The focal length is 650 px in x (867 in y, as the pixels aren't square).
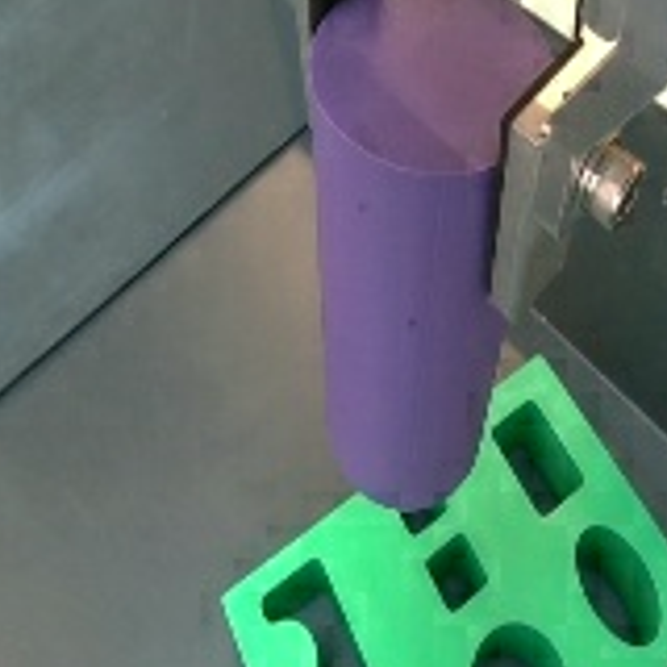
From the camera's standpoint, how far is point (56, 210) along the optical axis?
1.691 ft

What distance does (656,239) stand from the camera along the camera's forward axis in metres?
0.381

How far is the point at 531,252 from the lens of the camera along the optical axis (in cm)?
12.1

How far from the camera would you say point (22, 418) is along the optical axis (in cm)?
49.3

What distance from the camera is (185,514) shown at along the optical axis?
0.449 meters

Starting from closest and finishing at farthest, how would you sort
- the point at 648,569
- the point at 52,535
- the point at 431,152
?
the point at 431,152 < the point at 648,569 < the point at 52,535

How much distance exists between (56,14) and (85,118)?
0.062 m

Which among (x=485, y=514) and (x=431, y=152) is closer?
(x=431, y=152)

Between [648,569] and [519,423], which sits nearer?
[648,569]

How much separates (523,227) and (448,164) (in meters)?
0.017

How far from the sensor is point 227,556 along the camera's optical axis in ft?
1.426

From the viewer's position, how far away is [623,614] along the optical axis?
0.389 m

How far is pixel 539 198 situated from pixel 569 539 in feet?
0.963

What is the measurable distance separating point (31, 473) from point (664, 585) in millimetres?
416

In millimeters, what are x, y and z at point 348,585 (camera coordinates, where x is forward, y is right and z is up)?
(367, 9, -106)

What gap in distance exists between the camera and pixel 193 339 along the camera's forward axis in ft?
1.675

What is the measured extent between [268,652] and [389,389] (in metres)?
0.242

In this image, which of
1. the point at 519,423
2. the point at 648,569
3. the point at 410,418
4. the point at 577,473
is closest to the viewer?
the point at 410,418

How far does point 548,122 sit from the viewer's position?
107 millimetres

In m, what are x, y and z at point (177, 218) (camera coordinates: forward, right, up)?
(0.553, -0.129, 0.072)

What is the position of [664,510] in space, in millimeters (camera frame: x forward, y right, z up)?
(416, 221, -89)

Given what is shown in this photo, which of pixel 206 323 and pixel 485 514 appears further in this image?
pixel 206 323

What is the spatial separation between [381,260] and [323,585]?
0.307 m
